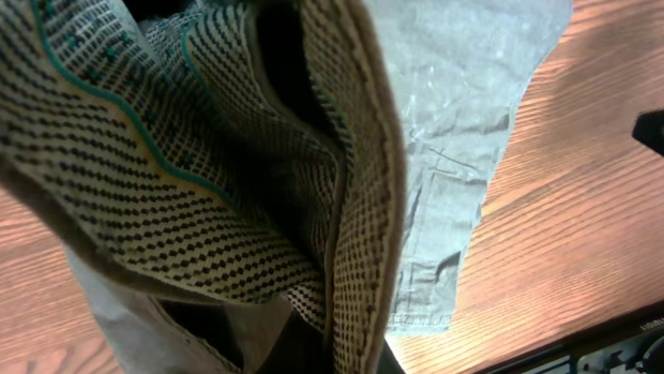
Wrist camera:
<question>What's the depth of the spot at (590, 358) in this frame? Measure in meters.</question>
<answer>0.363 meters</answer>
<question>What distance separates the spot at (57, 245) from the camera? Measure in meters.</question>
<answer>0.243 meters</answer>
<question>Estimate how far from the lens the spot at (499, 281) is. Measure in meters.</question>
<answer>0.332 meters</answer>
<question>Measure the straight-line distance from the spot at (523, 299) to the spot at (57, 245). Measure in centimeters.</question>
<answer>40.7 centimeters</answer>
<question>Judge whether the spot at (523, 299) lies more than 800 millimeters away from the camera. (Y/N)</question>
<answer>N</answer>
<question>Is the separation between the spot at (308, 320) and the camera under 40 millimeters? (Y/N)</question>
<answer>N</answer>
